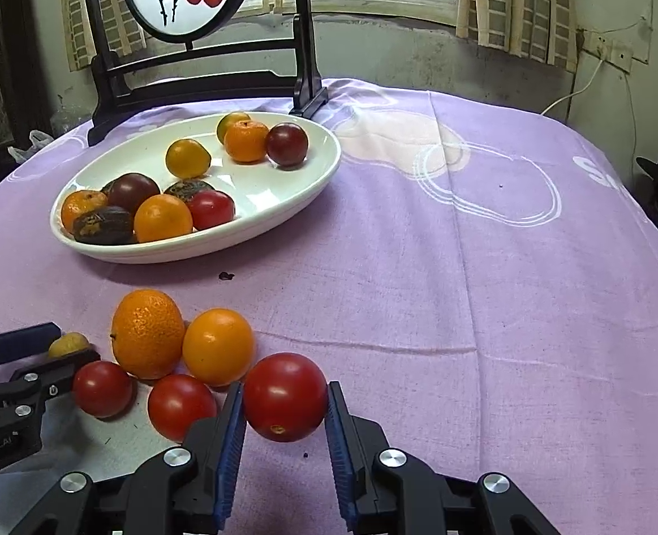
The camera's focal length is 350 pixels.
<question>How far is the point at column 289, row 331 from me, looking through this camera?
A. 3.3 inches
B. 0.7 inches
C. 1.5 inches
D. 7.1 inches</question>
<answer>D</answer>
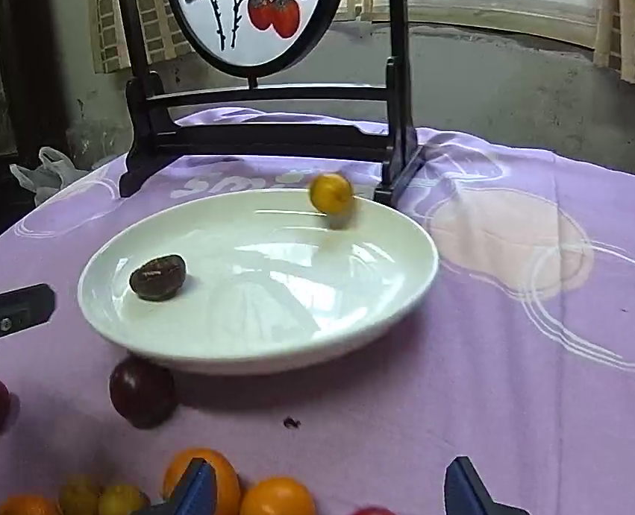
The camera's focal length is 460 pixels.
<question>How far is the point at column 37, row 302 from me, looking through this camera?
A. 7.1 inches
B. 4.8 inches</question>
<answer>A</answer>
